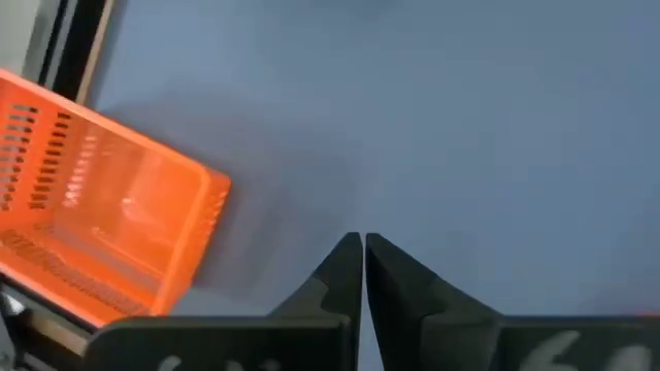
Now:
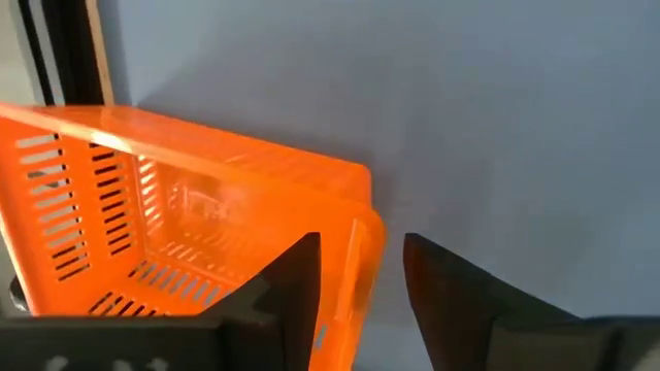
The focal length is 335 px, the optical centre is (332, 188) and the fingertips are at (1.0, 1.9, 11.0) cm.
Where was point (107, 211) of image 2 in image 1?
[43, 174]
